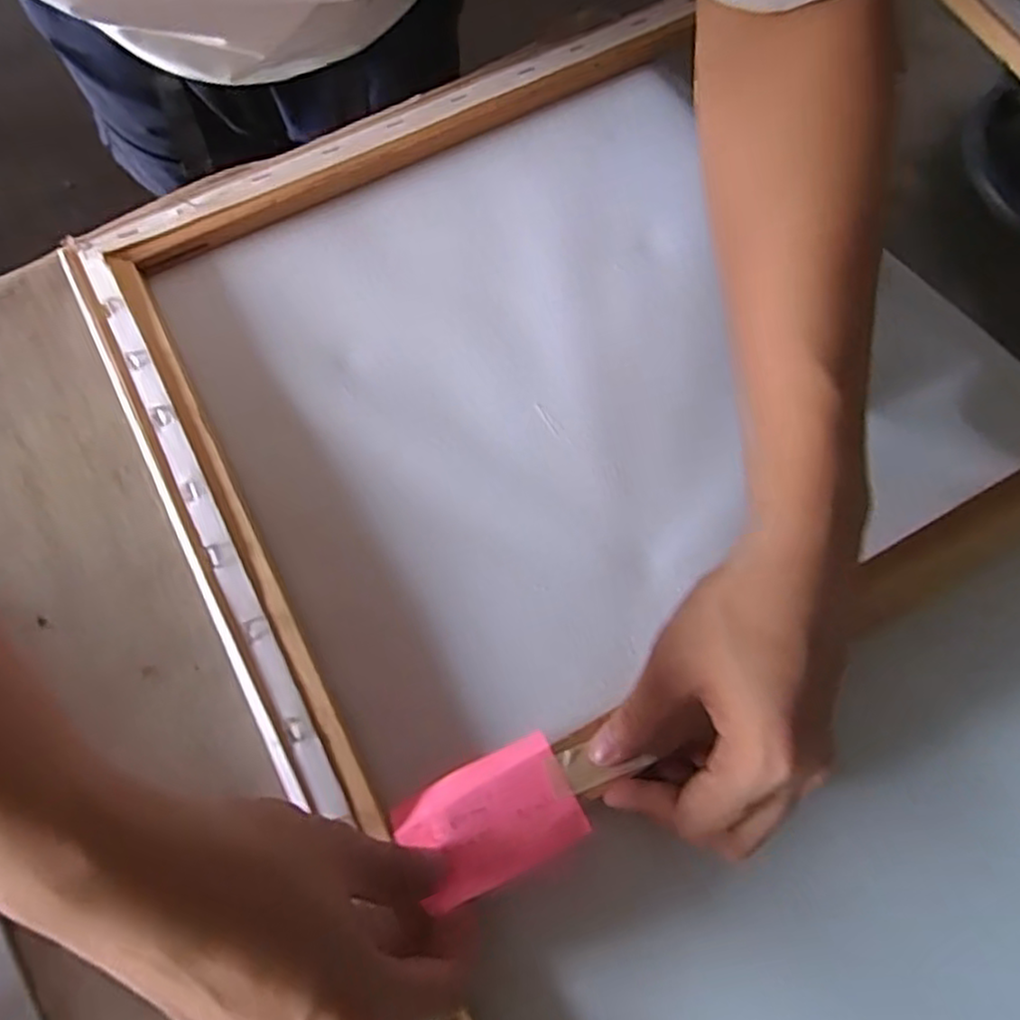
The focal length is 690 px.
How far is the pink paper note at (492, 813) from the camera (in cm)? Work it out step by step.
Edges: (396, 843), (557, 761)
Real size ≈ 7.8 cm
Apparent size = √((557 - 396)² + (843 - 761)²) = 181 px
Depth = focal length × real size / apparent size = 690 × 7.8 / 181 = 29.7 cm
